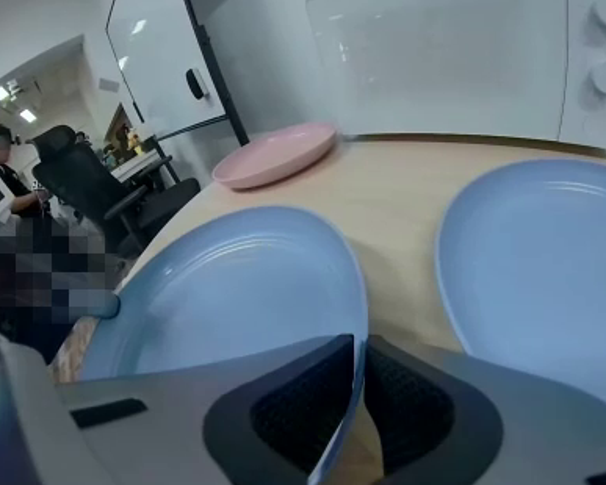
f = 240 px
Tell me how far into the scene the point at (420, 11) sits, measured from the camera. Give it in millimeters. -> around 185 millimeters
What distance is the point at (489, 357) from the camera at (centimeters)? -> around 9.5 centimeters
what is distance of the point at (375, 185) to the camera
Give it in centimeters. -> around 26.9 centimeters
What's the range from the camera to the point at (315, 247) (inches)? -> around 6.7 inches
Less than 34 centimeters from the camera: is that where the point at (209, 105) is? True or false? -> false
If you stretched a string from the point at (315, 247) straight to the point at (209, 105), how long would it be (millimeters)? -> around 908 millimeters
